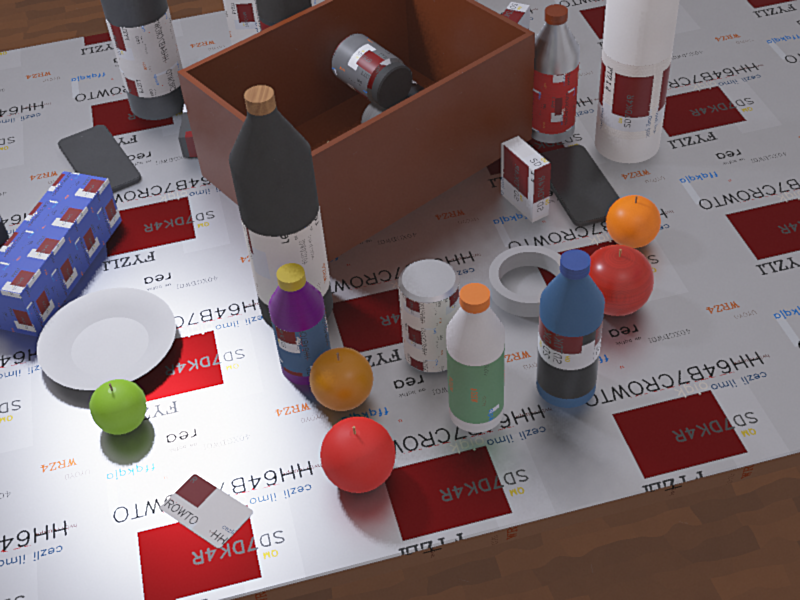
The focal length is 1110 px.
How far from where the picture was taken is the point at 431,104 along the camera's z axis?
1370 mm

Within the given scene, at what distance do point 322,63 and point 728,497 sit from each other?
41.16 inches

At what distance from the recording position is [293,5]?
1504 mm

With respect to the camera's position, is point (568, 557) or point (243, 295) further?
point (568, 557)

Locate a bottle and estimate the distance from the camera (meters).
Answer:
(475,362), 1.119 meters

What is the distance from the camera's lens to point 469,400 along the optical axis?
116.4 centimetres

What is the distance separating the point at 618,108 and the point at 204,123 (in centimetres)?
53.6

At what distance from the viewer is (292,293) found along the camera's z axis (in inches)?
46.41

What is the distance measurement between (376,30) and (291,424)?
651 millimetres

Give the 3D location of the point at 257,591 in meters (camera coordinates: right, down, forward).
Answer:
(-0.139, 0.284, 1.083)

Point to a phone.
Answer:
(580, 185)

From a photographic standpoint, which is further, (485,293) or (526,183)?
(526,183)

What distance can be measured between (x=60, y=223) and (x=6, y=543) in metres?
0.415

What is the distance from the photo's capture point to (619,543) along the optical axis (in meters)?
1.909

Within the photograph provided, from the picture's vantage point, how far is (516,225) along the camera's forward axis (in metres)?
1.428

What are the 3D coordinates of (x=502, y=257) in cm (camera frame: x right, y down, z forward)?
(12.5, -5.2, 135.4)

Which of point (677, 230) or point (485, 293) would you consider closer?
point (485, 293)

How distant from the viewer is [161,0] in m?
1.528

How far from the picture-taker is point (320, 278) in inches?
50.49
